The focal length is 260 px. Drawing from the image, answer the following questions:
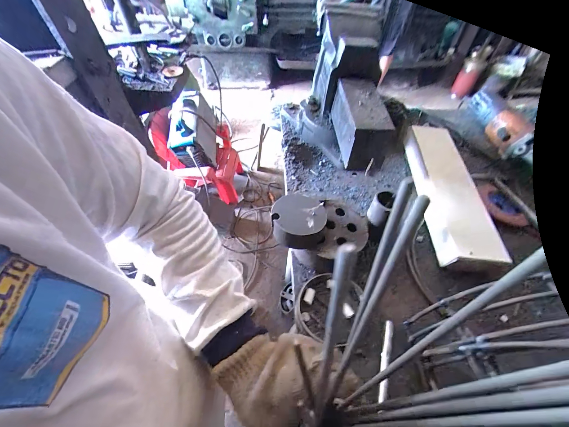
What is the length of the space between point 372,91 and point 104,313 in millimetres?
455

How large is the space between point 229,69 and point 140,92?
1677mm

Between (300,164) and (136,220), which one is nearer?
(136,220)

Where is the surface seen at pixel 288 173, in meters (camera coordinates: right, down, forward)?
(0.007, -0.077, 0.495)

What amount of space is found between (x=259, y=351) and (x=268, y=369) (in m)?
0.020

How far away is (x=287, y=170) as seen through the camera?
1.645ft

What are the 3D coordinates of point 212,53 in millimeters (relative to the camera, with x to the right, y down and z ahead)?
(-637, -1424, 2277)

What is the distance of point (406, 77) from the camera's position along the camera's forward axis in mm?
2290

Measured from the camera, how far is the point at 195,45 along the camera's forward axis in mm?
2389

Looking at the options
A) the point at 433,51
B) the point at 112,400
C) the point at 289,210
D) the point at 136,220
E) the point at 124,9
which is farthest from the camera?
the point at 433,51

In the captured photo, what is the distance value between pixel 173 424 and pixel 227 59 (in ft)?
8.598

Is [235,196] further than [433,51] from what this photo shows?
No

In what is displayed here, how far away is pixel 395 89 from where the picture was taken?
239.5cm

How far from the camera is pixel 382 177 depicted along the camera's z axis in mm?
509

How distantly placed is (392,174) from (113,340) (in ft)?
1.652

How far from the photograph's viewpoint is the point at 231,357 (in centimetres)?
25.1

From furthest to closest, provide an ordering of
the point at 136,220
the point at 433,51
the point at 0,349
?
the point at 433,51 → the point at 136,220 → the point at 0,349

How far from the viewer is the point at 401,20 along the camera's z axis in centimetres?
168.5

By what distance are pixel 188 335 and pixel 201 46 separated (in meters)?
2.675

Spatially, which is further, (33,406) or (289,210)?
(289,210)

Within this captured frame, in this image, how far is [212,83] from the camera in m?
2.393

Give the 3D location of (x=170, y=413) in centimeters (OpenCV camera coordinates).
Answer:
(-9.1, 16.0, 20.5)

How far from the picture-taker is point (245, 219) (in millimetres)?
1565
